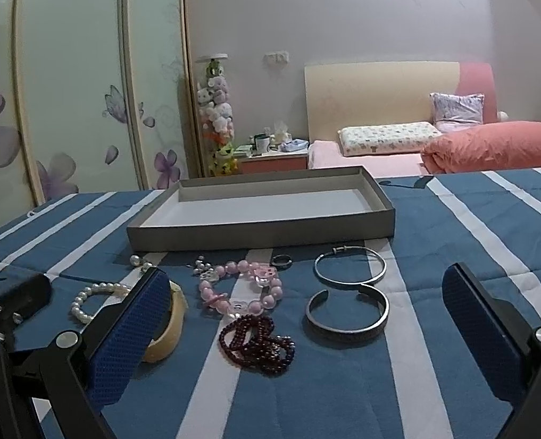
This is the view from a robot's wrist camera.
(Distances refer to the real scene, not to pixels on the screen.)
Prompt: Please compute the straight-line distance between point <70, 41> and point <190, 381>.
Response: The segment joining point <70, 41> and point <190, 381> has a length of 57 inches.

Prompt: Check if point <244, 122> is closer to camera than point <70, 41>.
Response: no

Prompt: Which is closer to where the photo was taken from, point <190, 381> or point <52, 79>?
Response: Between point <190, 381> and point <52, 79>, the one that comes first in depth is point <190, 381>.

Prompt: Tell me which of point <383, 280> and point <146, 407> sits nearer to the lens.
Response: Checking point <383, 280> against point <146, 407>, the one with less depth is point <146, 407>.

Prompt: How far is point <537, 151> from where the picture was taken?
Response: The photo places point <537, 151> at a depth of 39 inches.

